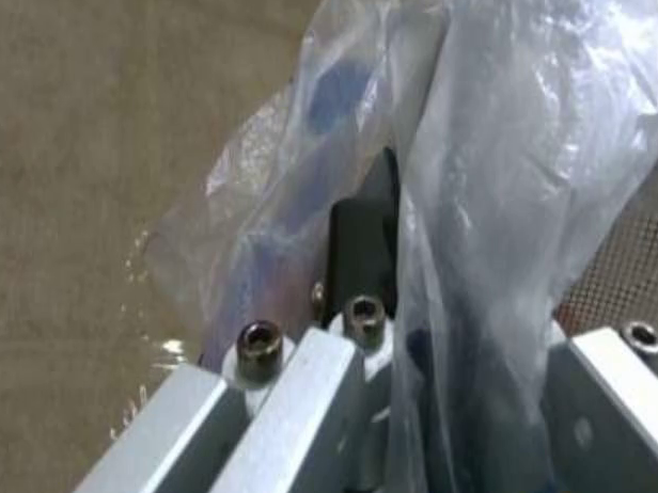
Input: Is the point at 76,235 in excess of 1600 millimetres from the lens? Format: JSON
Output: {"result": false}
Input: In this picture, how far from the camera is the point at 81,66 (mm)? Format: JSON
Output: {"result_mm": 796}
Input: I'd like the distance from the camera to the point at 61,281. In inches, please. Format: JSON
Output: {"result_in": 24.1}
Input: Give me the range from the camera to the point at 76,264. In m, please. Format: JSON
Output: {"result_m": 0.628}
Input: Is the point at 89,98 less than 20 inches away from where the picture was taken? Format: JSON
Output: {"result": false}
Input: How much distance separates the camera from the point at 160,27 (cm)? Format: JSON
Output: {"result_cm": 91.9}
